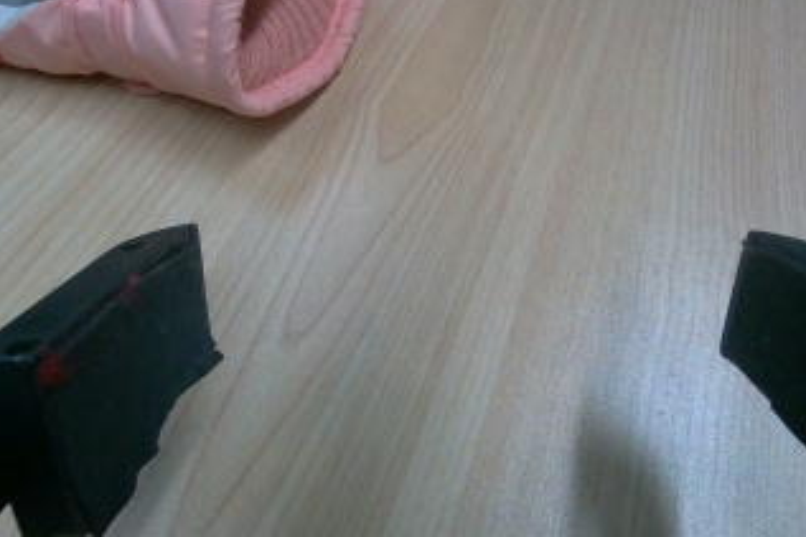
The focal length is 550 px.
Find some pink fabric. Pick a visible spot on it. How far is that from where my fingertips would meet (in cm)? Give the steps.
Where the fingertips would meet: pixel (461, 268), depth: about 11.4 cm
Pink fabric: pixel (209, 11), depth: about 13.8 cm
Forward = object depth - fingertip depth = 13.8 - 11.4 = 2.4 cm
Right of the fingertips: about -6.1 cm
Down from the fingertips: about -6.3 cm
Straight-line distance = sqrt(forward^2 + right^2 + down^2) = sqrt(2.4^2 + (-6.1)^2 + (-6.3)^2) = 9.1 cm
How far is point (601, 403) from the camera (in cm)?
11.8
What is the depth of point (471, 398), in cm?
11.9
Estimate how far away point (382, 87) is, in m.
0.179
